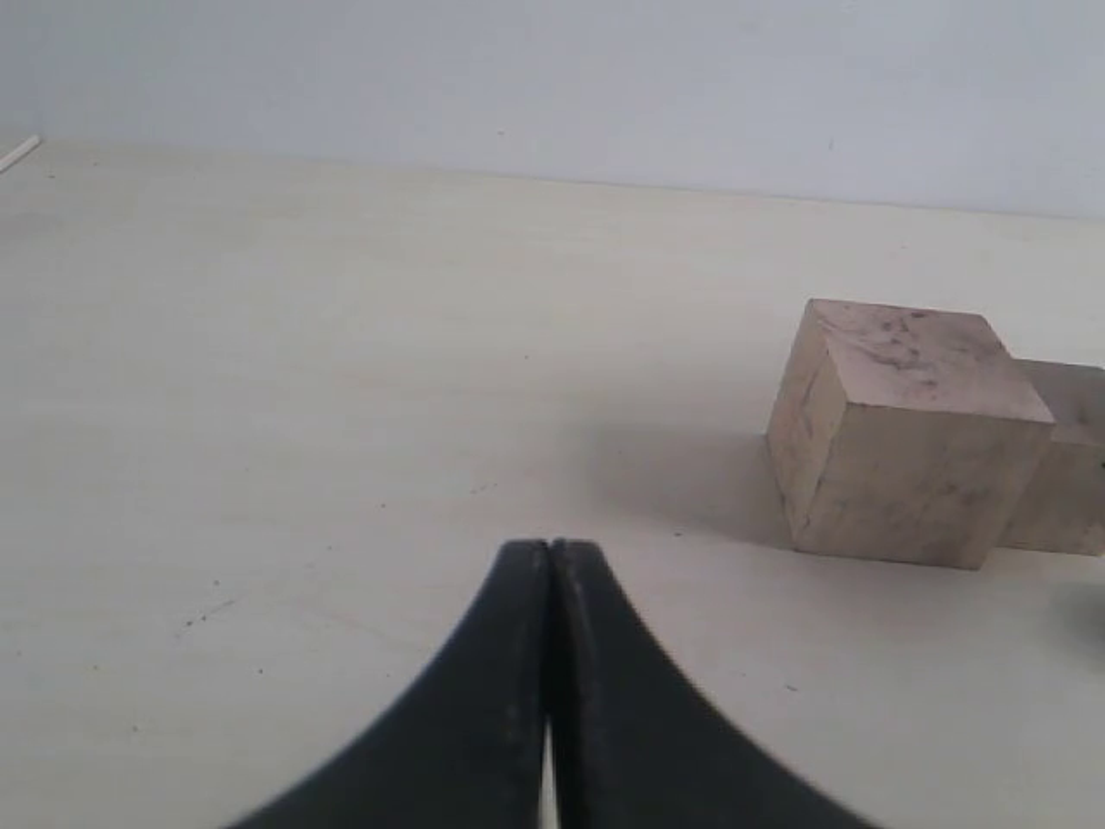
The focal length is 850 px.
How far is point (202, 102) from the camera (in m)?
0.65
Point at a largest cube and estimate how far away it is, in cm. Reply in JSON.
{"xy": [898, 432], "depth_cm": 31.6}
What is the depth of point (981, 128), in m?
0.64
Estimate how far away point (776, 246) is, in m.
0.60
